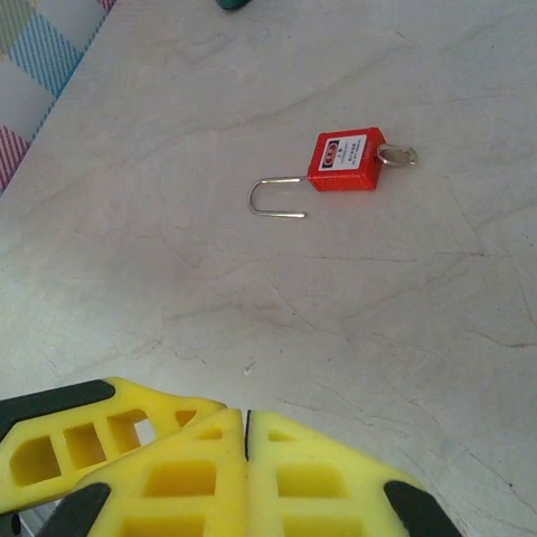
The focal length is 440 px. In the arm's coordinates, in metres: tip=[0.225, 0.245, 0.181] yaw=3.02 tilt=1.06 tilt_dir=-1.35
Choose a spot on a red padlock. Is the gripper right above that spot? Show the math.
Red padlock: at (349, 159)
Going straight down, the gripper lands at: (418, 477)
Error right in the image ≈ -0.003 m
Error up in the image ≈ 0.194 m
Image right, in the arm's axes = (cos(yaw), sin(yaw)) = (cos(3.02), sin(3.02)) = (-0.993, 0.121)
Image up, in the arm's axes = (-sin(yaw), cos(yaw)) = (-0.121, -0.993)
Move = error right × image right + error up × image up = -0.003 × (-0.993, 0.121) + 0.194 × (-0.121, -0.993) = (-0.020, -0.193) m
Target = tip + move = (0.225, 0.245) + (-0.020, -0.193) = (0.205, 0.052) m
Length of the move = √((-0.020)² + (-0.193)²) = 0.194 m
Lined up (within 0.02 m)? 0.194 ≥ 0.02, so no
